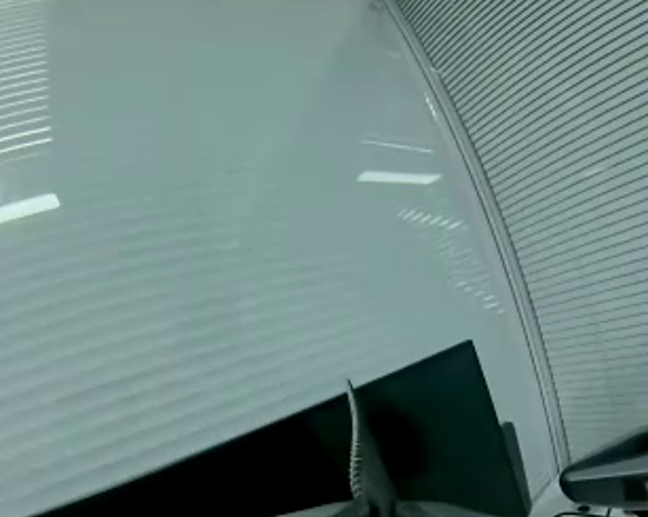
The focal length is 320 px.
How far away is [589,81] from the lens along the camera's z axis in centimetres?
55.3

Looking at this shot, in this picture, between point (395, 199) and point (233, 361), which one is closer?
point (233, 361)

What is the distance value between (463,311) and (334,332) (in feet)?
1.016

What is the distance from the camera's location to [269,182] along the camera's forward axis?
1.749 ft

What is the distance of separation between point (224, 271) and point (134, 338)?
145 millimetres

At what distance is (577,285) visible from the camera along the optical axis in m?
0.608

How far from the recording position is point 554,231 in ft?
2.162

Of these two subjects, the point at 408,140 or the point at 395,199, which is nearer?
the point at 395,199

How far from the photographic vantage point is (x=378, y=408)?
252mm

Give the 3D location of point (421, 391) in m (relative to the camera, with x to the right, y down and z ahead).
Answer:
(0.091, 0.125, 0.274)

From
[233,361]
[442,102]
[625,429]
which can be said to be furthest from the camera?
[442,102]

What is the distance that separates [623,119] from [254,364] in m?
0.848

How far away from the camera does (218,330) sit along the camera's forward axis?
0.407m

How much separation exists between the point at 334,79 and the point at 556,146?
0.529 meters

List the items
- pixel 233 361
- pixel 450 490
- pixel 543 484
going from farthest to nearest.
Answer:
pixel 543 484, pixel 233 361, pixel 450 490

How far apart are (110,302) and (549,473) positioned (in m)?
0.993

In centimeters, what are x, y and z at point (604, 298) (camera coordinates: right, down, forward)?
(62.4, 5.4, 54.9)

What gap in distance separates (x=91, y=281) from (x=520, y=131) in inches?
35.97

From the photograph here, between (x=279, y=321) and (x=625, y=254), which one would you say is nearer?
(x=279, y=321)

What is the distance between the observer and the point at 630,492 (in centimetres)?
12.2

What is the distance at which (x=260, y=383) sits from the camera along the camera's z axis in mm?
399

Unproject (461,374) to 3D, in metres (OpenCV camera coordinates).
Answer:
(0.145, 0.120, 0.299)

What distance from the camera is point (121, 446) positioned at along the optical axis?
0.993ft
